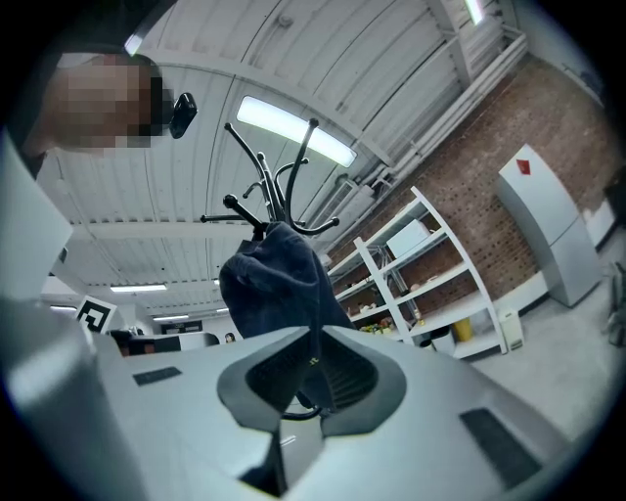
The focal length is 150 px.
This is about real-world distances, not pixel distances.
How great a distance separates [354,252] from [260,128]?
1.869m

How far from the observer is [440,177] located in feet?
5.132

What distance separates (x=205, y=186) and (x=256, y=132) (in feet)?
2.789

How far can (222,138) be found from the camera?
42.51 inches

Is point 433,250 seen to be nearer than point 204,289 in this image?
Yes

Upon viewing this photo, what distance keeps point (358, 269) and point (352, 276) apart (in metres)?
0.195

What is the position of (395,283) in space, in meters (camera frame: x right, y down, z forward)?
(1.251, 0.447, 2.074)

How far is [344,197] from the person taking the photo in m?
2.094

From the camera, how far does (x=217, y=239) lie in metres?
2.238

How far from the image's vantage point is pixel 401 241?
1558 mm

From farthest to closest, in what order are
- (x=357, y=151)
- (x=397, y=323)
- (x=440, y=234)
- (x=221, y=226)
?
(x=221, y=226)
(x=357, y=151)
(x=397, y=323)
(x=440, y=234)

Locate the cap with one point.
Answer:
(278, 285)

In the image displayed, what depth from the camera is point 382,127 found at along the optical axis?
1.494 m

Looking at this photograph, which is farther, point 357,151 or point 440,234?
point 357,151

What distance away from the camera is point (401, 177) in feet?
6.167

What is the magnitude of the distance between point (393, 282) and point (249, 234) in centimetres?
236.7

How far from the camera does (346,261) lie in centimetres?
218.5

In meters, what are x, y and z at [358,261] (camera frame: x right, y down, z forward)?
(0.762, 0.132, 2.457)
